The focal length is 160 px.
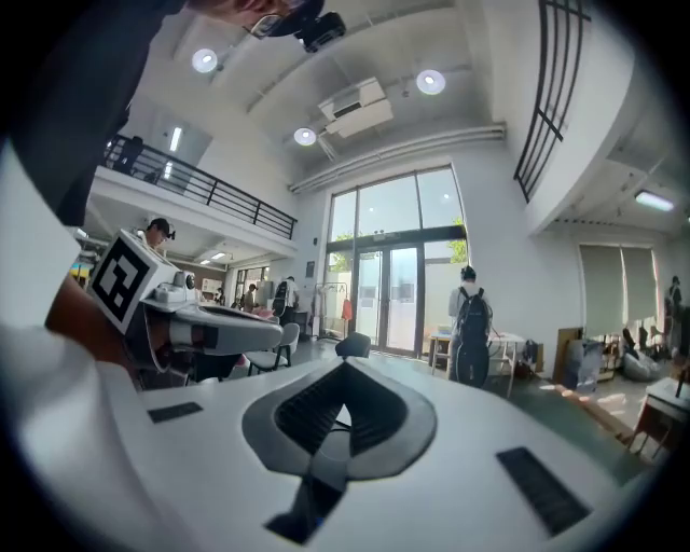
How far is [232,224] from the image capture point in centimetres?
331.1

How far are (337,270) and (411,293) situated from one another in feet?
6.618

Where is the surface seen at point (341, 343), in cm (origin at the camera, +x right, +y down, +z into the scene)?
(-6.0, 65.9, 154.5)

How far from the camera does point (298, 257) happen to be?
4821 mm

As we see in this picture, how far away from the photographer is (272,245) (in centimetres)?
429.3

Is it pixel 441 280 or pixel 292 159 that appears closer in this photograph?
pixel 441 280

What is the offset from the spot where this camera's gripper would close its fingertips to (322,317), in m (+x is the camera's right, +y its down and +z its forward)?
(-0.654, 1.045, 4.199)

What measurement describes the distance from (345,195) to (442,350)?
15.739 feet

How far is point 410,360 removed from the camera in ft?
9.802

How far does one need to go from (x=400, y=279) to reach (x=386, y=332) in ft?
4.073

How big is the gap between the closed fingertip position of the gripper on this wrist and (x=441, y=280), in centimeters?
359.3

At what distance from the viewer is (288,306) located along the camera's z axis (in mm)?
4010

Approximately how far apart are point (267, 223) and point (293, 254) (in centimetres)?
121.5

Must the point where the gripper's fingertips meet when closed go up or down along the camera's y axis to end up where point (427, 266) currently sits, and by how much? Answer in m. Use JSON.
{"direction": "up", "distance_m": 0.276}

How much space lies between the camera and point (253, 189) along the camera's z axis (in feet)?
12.603

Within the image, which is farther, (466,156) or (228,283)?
(228,283)

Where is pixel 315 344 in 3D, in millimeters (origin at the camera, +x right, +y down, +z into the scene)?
(-769, 1627, 3715)

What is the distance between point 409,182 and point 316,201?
9.237ft

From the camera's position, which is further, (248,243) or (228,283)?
(228,283)

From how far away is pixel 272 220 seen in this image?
4.355m

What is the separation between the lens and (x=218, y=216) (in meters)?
2.969

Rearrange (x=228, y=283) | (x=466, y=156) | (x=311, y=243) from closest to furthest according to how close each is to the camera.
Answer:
(x=466, y=156)
(x=311, y=243)
(x=228, y=283)

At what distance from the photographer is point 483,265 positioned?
2.476m

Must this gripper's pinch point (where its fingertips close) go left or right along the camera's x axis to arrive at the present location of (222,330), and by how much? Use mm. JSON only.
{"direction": "left", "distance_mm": 104}

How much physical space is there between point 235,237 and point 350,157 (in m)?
3.900

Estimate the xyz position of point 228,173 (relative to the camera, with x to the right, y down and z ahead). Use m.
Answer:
(-3.036, -2.654, 3.168)

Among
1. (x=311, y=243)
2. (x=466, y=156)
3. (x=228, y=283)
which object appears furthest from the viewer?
(x=228, y=283)
